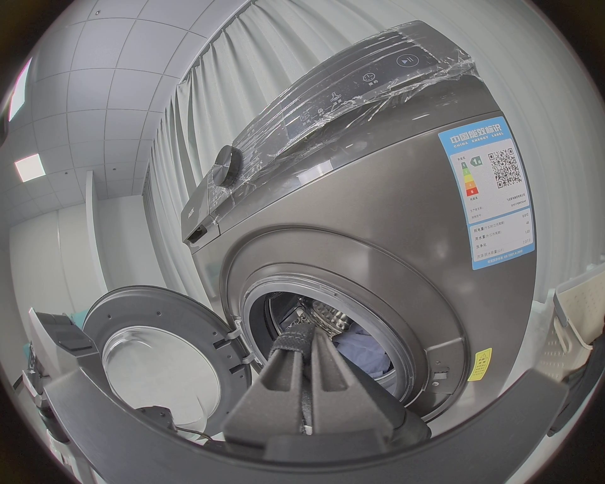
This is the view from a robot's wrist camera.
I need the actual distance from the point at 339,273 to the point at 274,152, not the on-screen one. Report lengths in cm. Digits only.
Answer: 15
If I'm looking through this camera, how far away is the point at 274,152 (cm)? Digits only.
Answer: 16
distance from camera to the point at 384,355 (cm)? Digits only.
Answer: 33
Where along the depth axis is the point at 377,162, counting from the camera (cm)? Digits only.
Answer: 12
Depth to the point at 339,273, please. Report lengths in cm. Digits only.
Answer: 17
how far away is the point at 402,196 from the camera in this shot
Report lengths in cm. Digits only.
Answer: 11
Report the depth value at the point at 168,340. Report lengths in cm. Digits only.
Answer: 25
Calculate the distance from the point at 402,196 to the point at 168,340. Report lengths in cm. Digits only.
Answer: 46
